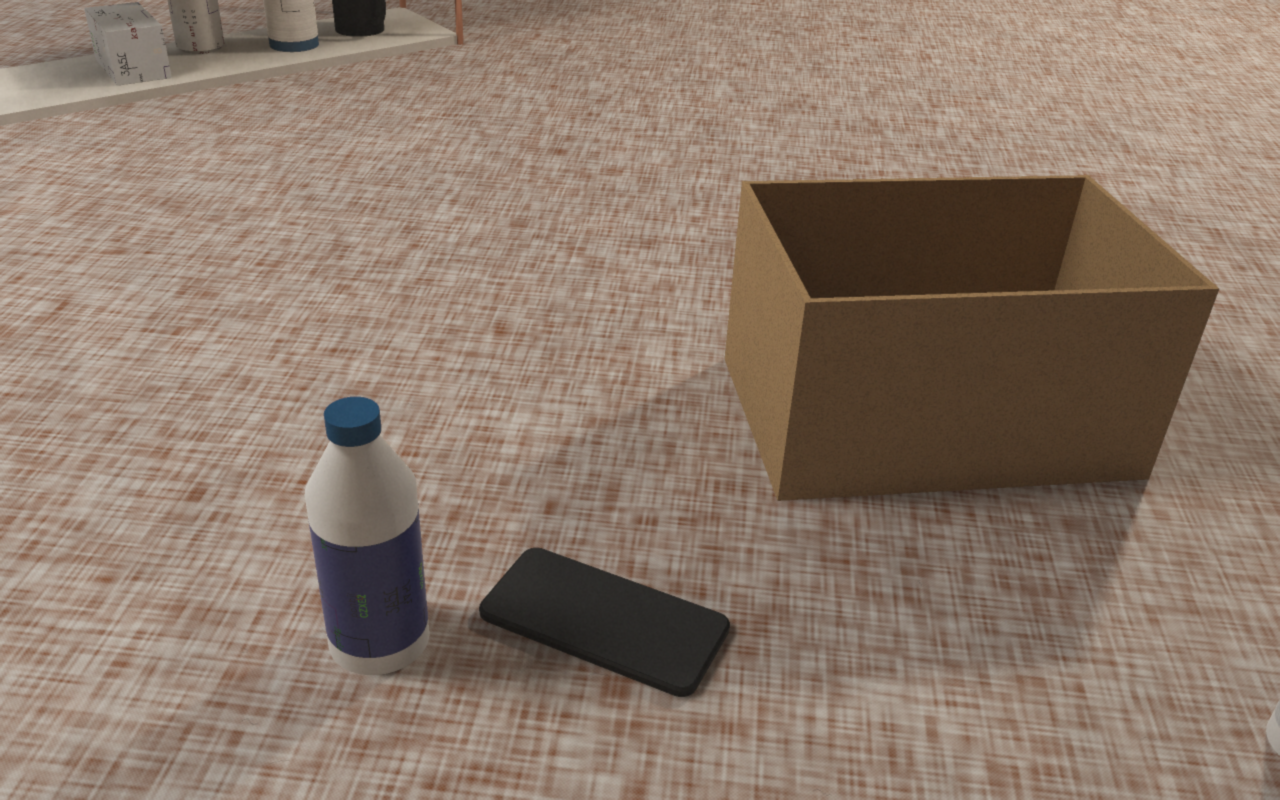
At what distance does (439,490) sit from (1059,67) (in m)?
1.35

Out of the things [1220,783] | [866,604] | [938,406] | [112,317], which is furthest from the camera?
[112,317]

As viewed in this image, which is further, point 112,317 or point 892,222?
point 112,317

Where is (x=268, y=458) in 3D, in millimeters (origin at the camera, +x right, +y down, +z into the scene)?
(-284, 45, 871)

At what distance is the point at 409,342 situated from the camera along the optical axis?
1.02m

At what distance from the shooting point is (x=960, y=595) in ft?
2.55

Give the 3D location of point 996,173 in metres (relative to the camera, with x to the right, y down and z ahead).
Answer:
(0.439, -0.279, 1.401)

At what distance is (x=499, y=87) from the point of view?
5.201 feet

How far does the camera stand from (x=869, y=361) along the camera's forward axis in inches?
31.22

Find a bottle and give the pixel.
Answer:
(367, 544)

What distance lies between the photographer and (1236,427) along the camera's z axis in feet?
3.15

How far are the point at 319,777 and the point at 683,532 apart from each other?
302 millimetres

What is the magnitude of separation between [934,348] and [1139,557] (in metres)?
0.21

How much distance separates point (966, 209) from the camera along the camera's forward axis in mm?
960

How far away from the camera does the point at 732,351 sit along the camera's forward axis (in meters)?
0.98

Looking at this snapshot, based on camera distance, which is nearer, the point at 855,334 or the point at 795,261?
the point at 855,334

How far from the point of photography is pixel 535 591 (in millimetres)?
751

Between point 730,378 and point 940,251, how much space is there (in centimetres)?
21.0
